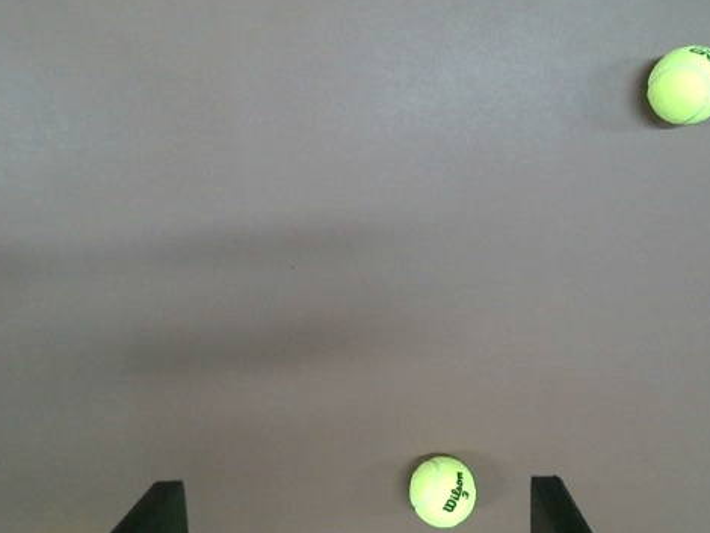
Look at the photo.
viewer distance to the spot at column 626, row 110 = 0.535 m
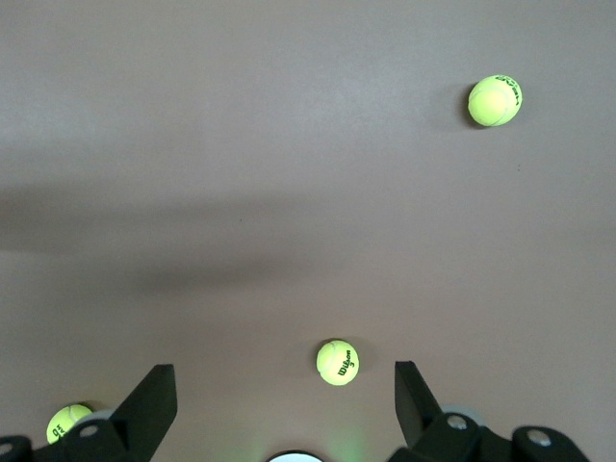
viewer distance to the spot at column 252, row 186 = 0.564 m
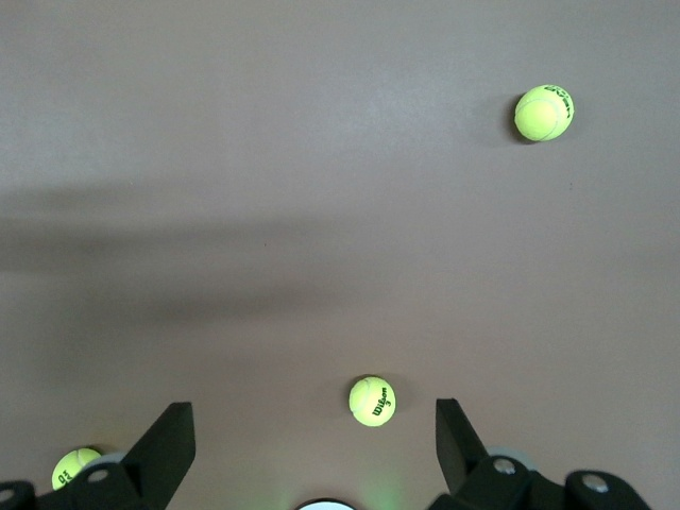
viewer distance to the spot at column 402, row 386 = 0.634 m
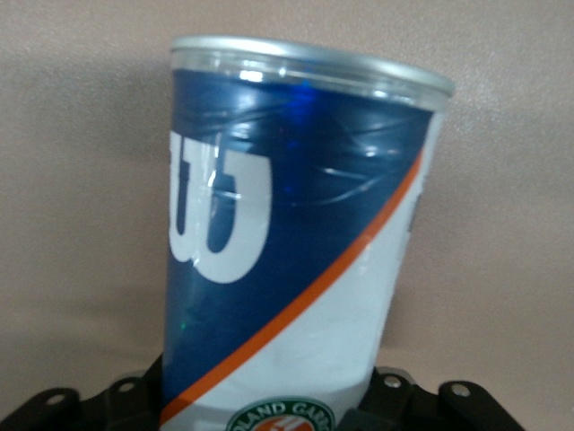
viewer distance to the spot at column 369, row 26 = 0.122 m
